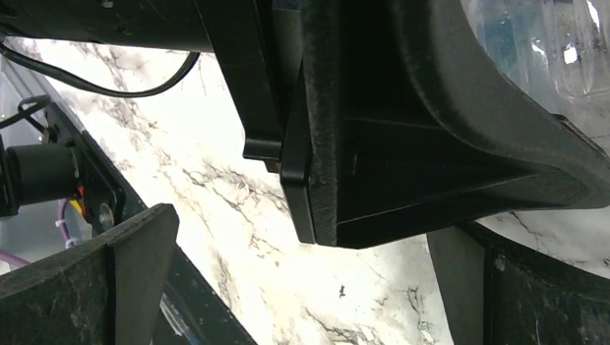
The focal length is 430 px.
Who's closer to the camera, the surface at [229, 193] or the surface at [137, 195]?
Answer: surface at [229, 193]
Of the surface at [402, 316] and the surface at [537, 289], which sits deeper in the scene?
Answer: surface at [402, 316]
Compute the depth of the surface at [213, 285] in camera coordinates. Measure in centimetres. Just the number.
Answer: 33.7
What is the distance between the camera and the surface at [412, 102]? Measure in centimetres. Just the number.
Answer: 6.1
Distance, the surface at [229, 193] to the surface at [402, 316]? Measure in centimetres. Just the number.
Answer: 14.7
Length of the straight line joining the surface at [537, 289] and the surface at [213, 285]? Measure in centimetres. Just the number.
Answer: 29.3
